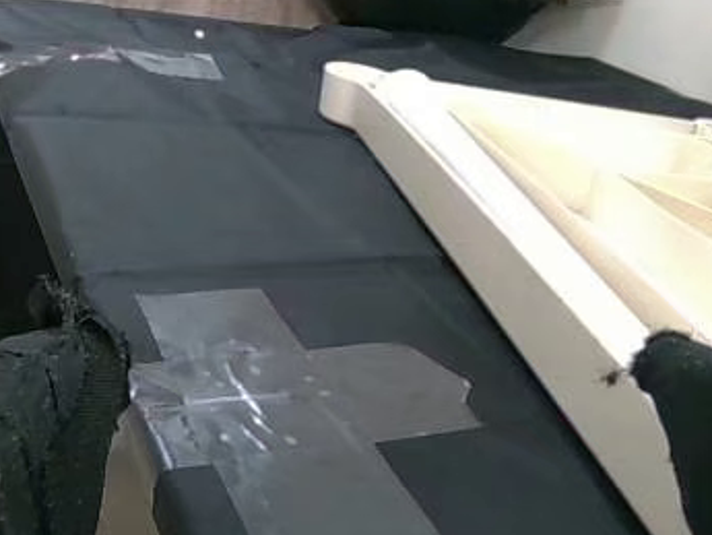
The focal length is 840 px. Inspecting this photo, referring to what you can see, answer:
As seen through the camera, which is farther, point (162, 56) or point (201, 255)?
point (162, 56)

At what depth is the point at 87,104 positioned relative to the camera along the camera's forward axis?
0.547m

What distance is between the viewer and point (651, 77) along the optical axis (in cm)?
109.4

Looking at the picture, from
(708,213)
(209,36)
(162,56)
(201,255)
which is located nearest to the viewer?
(201,255)

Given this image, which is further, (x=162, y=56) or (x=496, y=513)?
(x=162, y=56)

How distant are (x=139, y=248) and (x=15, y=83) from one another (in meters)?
0.254

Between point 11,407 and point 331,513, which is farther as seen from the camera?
point 331,513

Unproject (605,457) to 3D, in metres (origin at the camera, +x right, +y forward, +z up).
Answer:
(0.087, 0.298, -0.067)

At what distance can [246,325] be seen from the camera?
0.339 metres

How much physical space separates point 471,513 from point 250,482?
0.069m

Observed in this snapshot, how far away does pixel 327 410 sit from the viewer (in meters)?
0.299

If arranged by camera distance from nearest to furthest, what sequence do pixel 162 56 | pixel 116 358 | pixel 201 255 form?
pixel 116 358 → pixel 201 255 → pixel 162 56

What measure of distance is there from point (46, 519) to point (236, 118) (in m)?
0.524

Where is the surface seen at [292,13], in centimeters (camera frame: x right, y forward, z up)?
(-9.6, 123.7, 37.8)

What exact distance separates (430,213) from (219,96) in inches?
9.07

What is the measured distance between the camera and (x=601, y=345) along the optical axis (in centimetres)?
31.1

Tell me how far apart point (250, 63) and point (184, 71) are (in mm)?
85

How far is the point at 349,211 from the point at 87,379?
0.385 meters

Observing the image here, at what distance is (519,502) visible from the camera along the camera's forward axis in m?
0.272

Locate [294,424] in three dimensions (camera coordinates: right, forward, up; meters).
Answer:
(-0.021, 0.287, -0.054)

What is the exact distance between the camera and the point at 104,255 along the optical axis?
36.8 cm

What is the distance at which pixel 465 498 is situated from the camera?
269 millimetres

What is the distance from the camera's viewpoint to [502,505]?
0.269 meters
